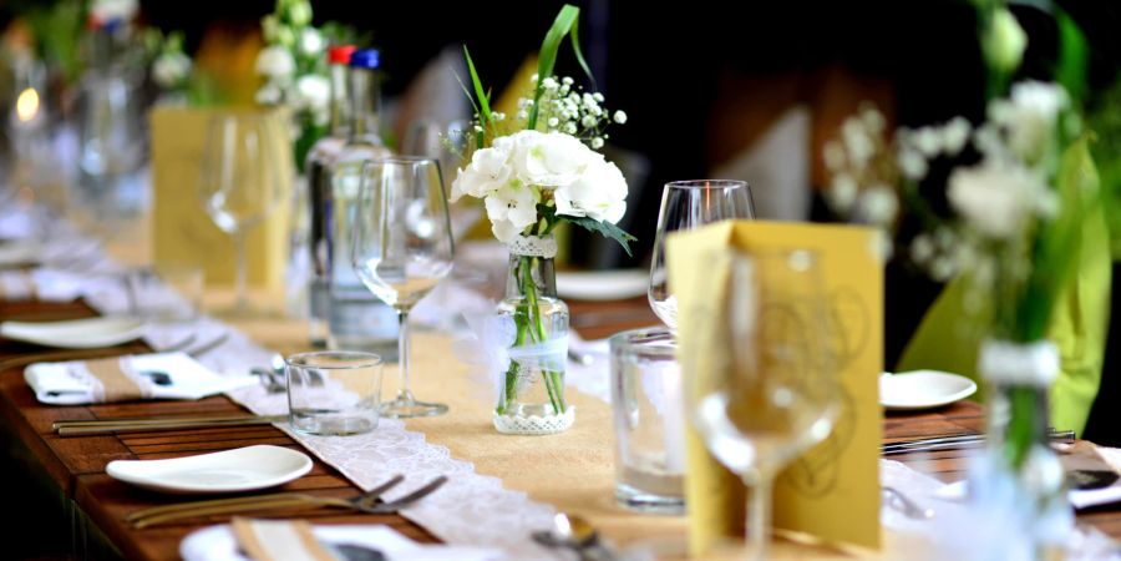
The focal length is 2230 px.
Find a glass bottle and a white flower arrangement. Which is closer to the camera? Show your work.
Glass bottle: at (341, 213), depth ~ 215.3 cm
White flower arrangement: at (970, 188), depth ~ 124.2 cm
Compare the depths: 124.2 < 215.3
Closer: white flower arrangement
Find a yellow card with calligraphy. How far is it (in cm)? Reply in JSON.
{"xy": [856, 358], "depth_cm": 141.9}
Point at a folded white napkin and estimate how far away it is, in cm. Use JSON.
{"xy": [126, 380], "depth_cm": 190.1}
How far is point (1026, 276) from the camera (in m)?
1.284
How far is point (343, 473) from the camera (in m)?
1.601
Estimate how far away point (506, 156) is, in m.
1.646
